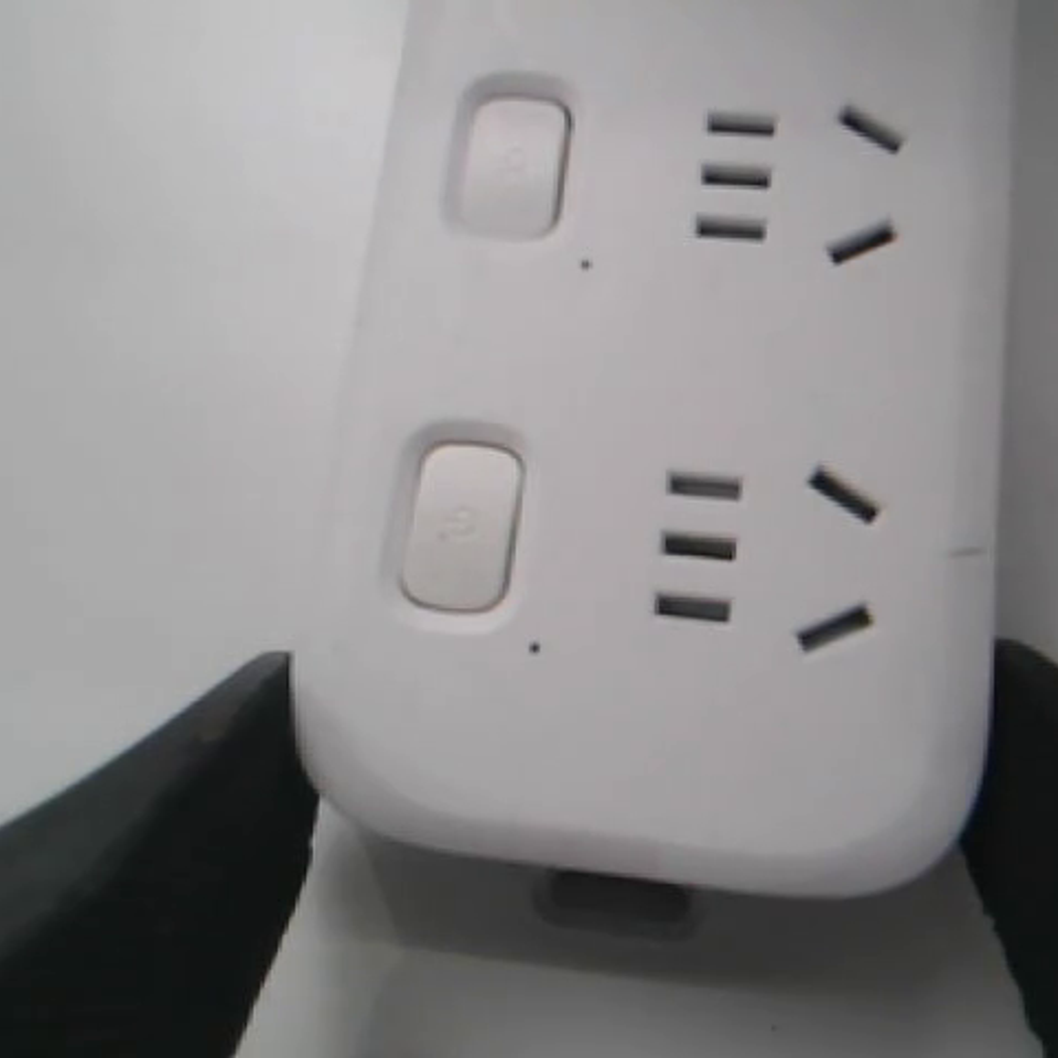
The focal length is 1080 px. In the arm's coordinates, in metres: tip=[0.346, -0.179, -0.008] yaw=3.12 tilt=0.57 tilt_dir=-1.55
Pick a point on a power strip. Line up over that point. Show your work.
Power strip: at (653, 600)
Spot straight below the gripper: (641, 769)
Gap right in the image ≈ 0.001 m
Gap up in the image ≈ 0.017 m
Image right, in the arm's axes = (cos(yaw), sin(yaw)) = (cos(3.12), sin(3.12)) = (-1.000, 0.022)
Image up, in the arm's axes = (-sin(yaw), cos(yaw)) = (-0.022, -1.000)
Move = gap right · image right + gap up · image up = 0.001 · (-1.000, 0.022) + 0.017 · (-0.022, -1.000) = (-0.001, -0.017) m
Target = tip + move = (0.346, -0.179) + (-0.001, -0.017) = (0.345, -0.196) m
Distance to move = √((-0.001)² + (-0.017)²) = 0.017 m
Lined up before moving (within 0.02 m)? 0.017 < 0.02, so yes
